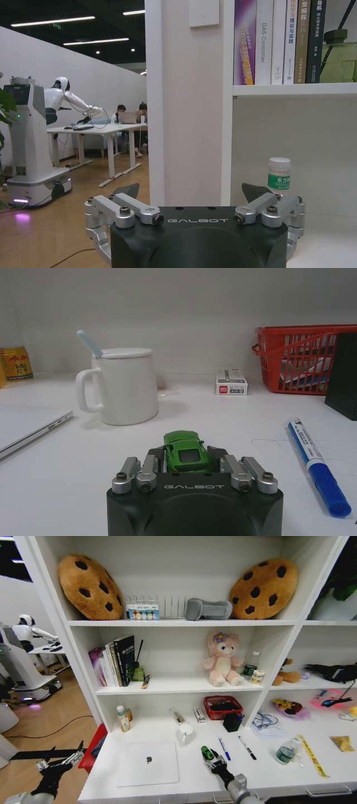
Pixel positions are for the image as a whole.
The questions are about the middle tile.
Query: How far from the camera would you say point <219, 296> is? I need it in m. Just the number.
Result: 0.520
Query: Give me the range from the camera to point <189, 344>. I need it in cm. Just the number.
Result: 57.6
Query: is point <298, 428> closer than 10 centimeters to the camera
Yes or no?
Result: No
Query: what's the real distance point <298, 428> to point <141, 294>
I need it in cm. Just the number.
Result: 50.1
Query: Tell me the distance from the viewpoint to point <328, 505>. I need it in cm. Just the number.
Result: 14.6
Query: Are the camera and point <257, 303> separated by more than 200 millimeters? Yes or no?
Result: Yes
